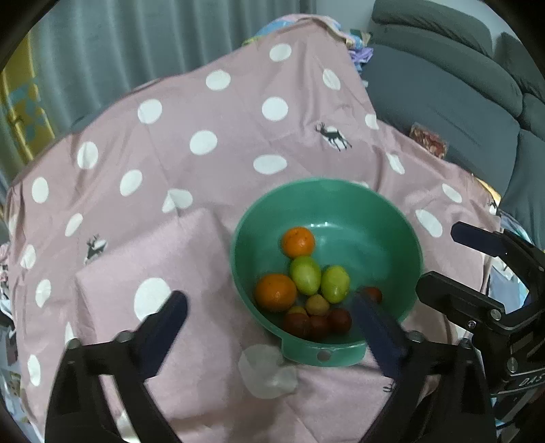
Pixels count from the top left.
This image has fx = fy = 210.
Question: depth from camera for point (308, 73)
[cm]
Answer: 43.1

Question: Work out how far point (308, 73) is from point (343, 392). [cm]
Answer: 64.5

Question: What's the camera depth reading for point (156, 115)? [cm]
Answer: 41.5

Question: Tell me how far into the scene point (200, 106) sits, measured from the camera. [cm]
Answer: 44.7

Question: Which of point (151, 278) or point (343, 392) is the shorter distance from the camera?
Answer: point (343, 392)

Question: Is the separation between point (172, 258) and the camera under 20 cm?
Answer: No.

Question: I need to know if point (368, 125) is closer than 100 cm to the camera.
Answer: Yes.

